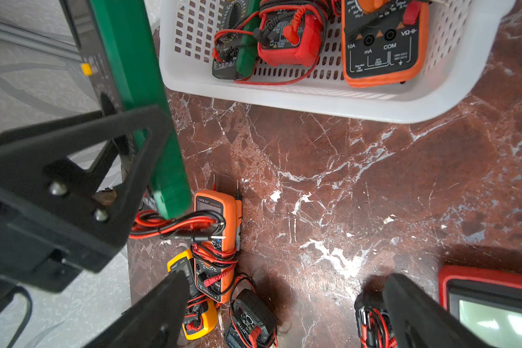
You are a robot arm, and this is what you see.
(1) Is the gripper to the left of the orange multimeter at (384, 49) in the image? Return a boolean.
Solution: true
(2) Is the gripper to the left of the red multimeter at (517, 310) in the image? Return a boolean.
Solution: true
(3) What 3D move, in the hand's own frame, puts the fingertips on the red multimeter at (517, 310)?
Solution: 185 millimeters to the right, then 86 millimeters down, then 39 millimeters forward
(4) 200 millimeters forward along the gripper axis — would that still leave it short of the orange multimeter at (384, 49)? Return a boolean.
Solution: false
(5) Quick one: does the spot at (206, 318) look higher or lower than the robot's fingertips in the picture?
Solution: lower
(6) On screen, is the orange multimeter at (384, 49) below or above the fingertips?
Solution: above
